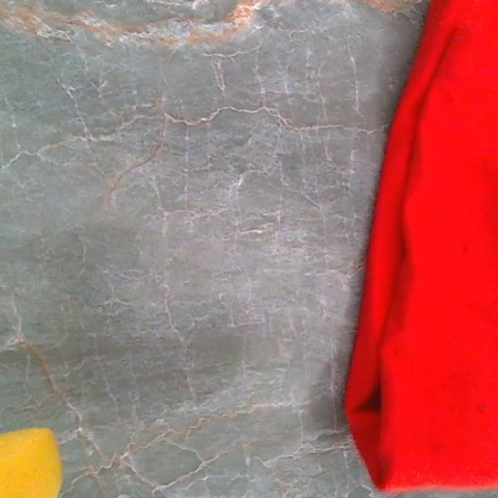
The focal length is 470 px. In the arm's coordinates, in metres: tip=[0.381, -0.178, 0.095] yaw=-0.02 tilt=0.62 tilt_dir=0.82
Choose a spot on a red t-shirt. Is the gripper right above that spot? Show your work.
Red t-shirt: pixel (479, 279)
Spot straight below the gripper: (194, 363)
Offset right in the image ≈ 0.116 m
Offset up in the image ≈ 0.027 m
Image right, in the arm's axes = (cos(yaw), sin(yaw)) = (cos(-0.02), sin(-0.02)) = (1.000, -0.020)
Image up, in the arm's axes = (-sin(yaw), cos(yaw)) = (0.020, 1.000)
Move = offset right × image right + offset up × image up = 0.116 × (1.000, -0.020) + 0.027 × (0.020, 1.000) = (0.117, 0.025) m
Target = tip + move = (0.381, -0.178) + (0.117, 0.025) = (0.498, -0.153) m
Distance to move = √(0.117² + 0.025²) = 0.120 m
Lined up (within 0.02 m)? 0.120 ≥ 0.02, so no
